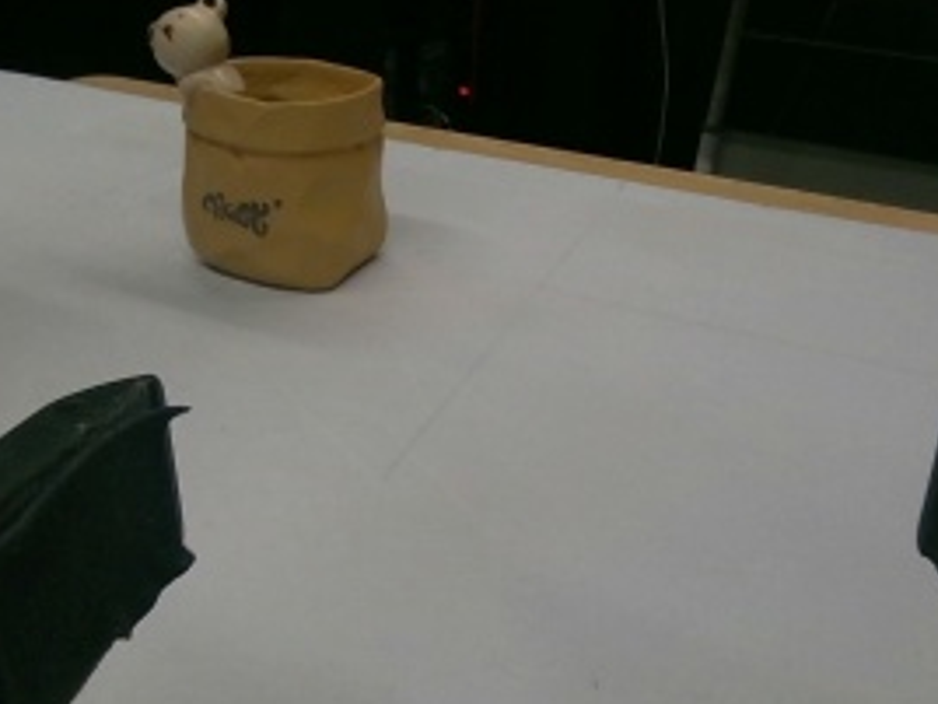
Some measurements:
lens-to-cup distance - 0.283 metres
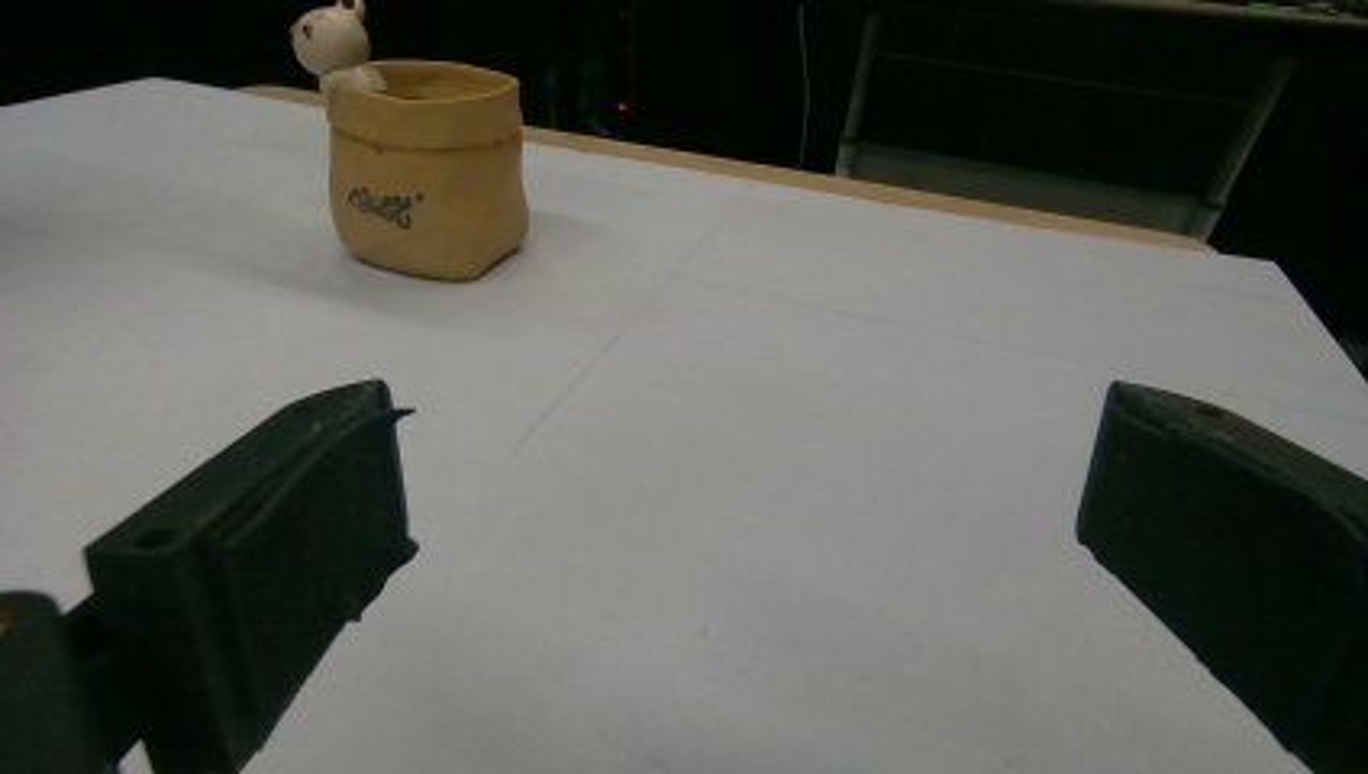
lens-to-pot distance - 0.277 metres
